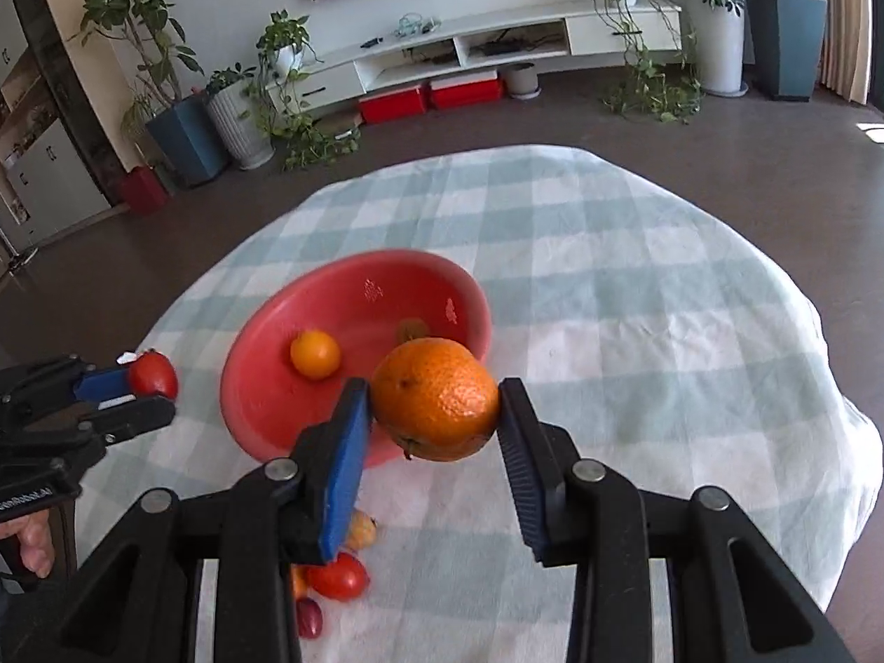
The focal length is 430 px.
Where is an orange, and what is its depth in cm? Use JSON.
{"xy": [435, 408], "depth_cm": 10.5}
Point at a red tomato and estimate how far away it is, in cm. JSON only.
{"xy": [338, 577], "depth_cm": 19.3}
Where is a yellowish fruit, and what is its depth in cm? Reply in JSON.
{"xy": [362, 529], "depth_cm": 21.9}
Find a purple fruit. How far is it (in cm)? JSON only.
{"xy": [310, 617], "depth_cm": 18.4}
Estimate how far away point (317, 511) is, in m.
0.072
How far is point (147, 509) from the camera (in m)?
0.061
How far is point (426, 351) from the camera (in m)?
0.115
